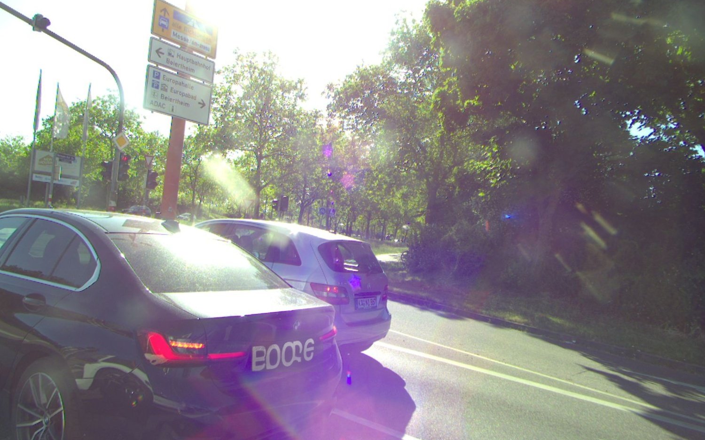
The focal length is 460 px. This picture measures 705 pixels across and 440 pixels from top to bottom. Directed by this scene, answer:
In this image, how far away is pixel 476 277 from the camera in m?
15.5

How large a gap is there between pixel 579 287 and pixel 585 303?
699 mm

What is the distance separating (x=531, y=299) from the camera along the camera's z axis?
523 inches

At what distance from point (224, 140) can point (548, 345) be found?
92.5 ft

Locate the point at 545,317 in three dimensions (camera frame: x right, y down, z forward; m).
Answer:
(4.84, 2.37, 11.81)

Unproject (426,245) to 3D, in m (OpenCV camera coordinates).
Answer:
(2.97, 0.99, 18.89)

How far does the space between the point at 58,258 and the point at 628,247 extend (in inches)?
548

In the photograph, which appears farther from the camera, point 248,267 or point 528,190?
point 528,190

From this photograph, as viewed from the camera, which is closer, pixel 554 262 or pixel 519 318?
pixel 519 318

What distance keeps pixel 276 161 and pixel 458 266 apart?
27.0 metres

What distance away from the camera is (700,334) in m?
10.7

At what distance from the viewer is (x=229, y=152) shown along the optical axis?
3333 centimetres

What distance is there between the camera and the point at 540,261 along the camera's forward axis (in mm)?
13951

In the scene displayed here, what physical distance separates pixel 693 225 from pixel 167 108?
15.4 meters

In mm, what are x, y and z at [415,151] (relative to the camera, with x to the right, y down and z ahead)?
(4480, -4695, 33821)

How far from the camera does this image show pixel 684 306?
11.0 metres

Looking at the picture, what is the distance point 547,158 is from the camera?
39.0 feet

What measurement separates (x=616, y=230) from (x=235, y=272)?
1644 centimetres

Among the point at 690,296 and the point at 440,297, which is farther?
the point at 440,297

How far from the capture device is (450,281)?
1580 cm

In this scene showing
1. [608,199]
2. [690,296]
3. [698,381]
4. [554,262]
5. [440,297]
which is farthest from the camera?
[608,199]

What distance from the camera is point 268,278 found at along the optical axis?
317 cm

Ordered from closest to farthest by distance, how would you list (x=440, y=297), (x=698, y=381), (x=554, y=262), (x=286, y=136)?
(x=698, y=381) < (x=440, y=297) < (x=554, y=262) < (x=286, y=136)
